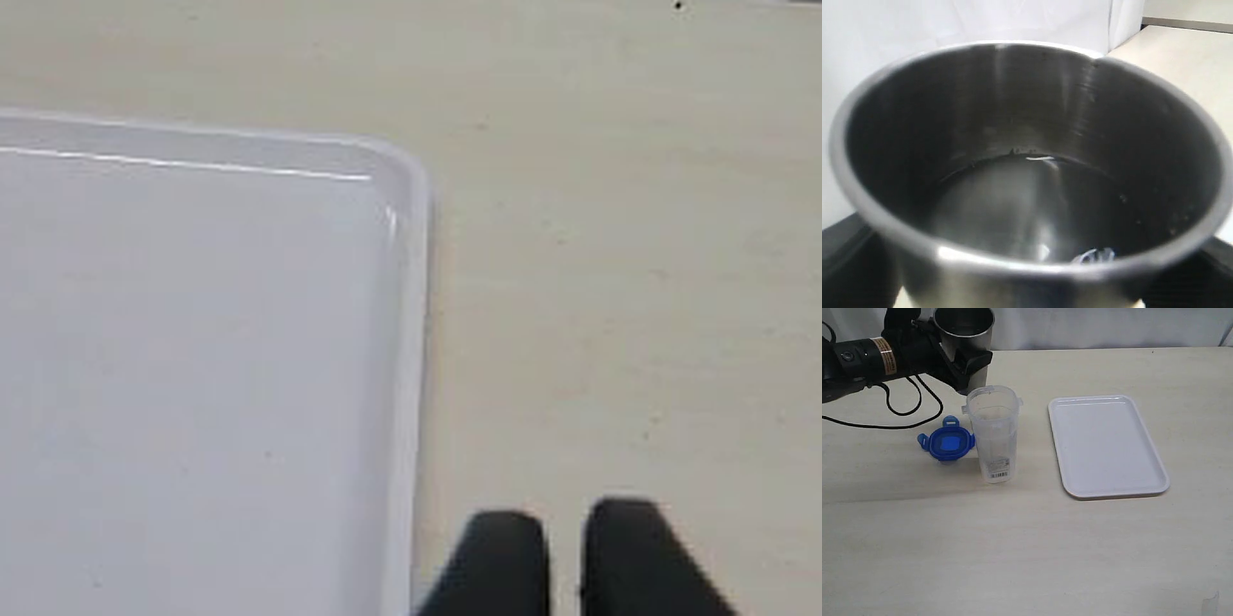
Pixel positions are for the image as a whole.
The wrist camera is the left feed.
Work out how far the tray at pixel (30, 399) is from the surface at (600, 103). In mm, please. 296mm
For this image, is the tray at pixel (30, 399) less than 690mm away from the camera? yes
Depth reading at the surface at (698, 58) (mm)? 660mm
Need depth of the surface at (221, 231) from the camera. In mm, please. 503mm
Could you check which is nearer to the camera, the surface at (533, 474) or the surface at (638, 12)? the surface at (533, 474)
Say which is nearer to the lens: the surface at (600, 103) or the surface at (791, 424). the surface at (791, 424)
